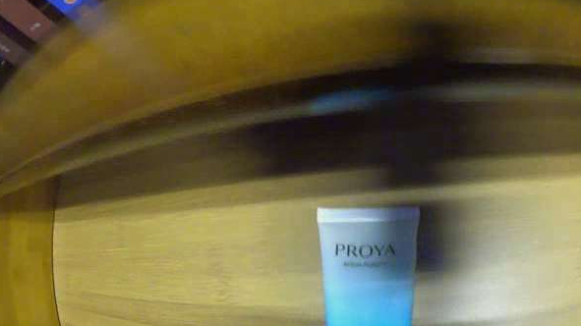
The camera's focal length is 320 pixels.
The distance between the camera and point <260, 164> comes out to 14.3 centimeters.
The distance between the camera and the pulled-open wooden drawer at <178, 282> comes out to 14.6 centimeters.
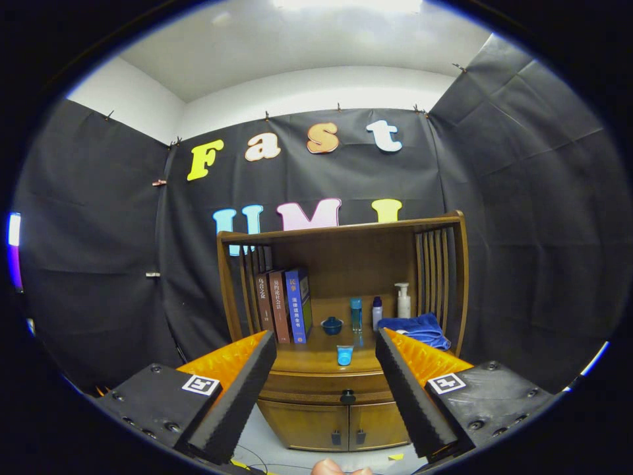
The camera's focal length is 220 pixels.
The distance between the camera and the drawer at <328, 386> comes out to 40.2 centimeters.
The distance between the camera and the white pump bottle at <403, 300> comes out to 63.5 centimeters.
